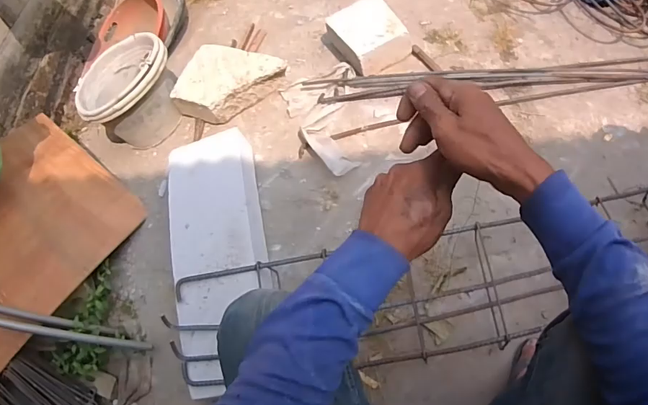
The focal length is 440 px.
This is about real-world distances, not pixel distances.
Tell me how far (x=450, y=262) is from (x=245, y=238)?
424 mm

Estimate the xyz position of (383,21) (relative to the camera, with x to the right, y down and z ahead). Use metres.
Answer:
(0.145, -0.468, 1.074)

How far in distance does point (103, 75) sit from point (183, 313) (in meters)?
0.70

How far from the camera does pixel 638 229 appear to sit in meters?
0.77

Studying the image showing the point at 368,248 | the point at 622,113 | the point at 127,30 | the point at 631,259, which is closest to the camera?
the point at 631,259

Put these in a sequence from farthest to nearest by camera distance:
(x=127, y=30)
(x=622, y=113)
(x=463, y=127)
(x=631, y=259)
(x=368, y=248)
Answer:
(x=127, y=30)
(x=622, y=113)
(x=368, y=248)
(x=463, y=127)
(x=631, y=259)

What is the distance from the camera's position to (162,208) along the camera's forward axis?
3.559 feet

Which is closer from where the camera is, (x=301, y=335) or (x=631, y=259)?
(x=631, y=259)

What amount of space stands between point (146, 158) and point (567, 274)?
110.9cm

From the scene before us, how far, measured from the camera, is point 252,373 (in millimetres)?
362

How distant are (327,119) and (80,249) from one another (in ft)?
2.24

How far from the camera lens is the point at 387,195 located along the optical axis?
0.42 metres

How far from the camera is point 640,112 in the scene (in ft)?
2.93

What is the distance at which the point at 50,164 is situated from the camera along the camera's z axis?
103.5cm

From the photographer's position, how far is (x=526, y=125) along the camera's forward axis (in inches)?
37.68

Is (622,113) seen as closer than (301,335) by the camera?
No

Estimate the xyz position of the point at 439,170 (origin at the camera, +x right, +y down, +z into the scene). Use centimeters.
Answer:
(11.3, -3.2, 42.8)

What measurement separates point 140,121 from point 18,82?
1.902 feet

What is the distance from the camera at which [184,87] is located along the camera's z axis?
3.683ft

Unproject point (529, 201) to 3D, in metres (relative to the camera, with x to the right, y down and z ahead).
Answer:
(0.161, -0.001, 0.322)

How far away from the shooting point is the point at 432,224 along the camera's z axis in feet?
1.32

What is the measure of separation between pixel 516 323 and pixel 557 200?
1.898ft

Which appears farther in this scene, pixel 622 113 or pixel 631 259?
pixel 622 113
